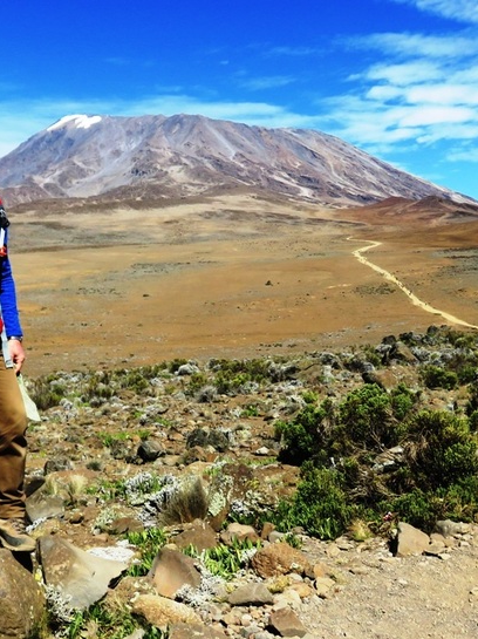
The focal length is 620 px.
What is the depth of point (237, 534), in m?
4.598
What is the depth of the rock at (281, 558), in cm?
404.3
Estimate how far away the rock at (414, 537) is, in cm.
440.6
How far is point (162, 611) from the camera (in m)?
3.480
